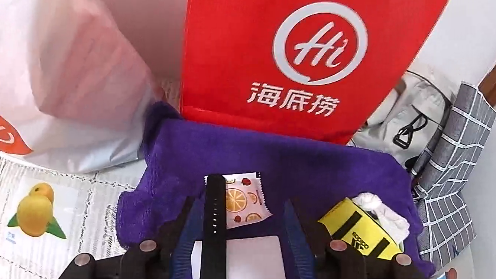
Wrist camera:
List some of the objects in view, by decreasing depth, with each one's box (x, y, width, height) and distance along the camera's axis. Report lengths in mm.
- pink snack packet: [223, 172, 49, 57]; 234 mm
- yellow adidas box: [319, 198, 82, 62]; 227 mm

